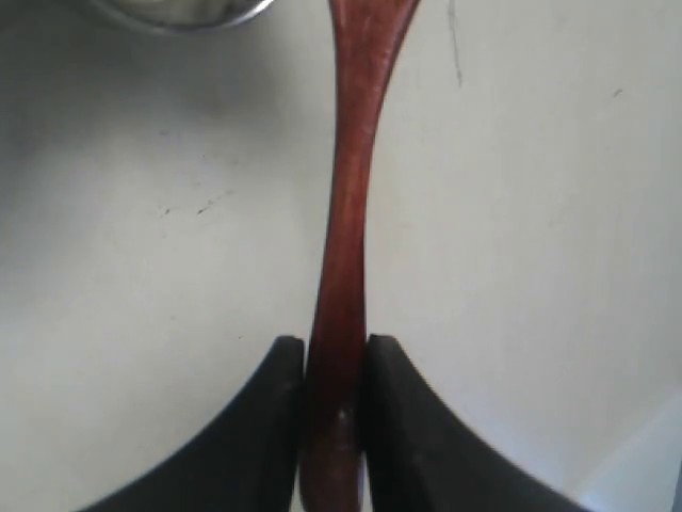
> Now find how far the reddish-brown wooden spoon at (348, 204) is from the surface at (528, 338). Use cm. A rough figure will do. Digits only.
33
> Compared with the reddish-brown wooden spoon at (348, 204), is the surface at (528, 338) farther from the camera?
Yes.
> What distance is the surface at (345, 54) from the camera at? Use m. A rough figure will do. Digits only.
0.10
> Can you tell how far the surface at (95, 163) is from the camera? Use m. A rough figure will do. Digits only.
0.19
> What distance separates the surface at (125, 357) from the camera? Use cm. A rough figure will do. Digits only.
23
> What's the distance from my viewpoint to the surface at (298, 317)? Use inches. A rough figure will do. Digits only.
11
